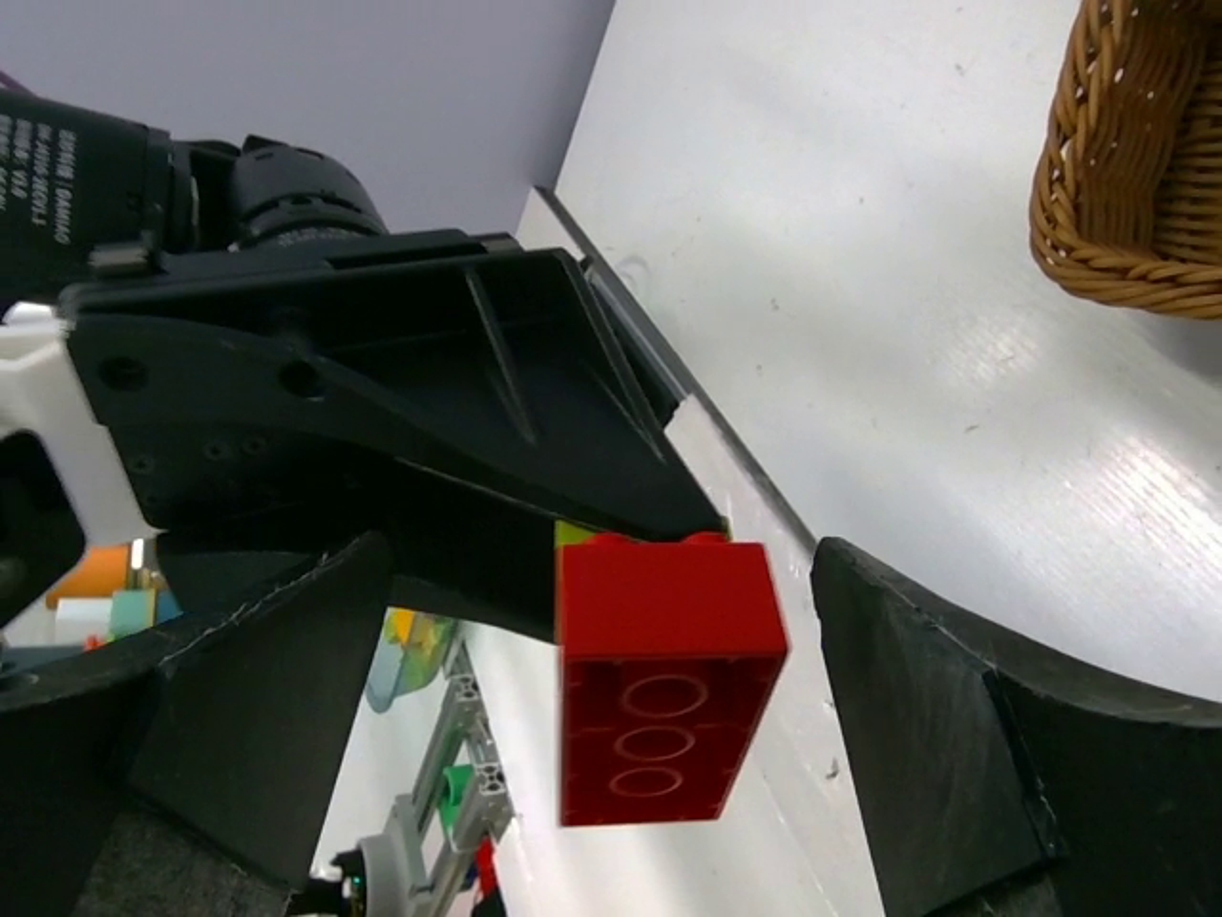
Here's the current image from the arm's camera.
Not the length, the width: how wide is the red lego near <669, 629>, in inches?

1.3

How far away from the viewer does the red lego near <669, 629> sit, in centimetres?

10.7

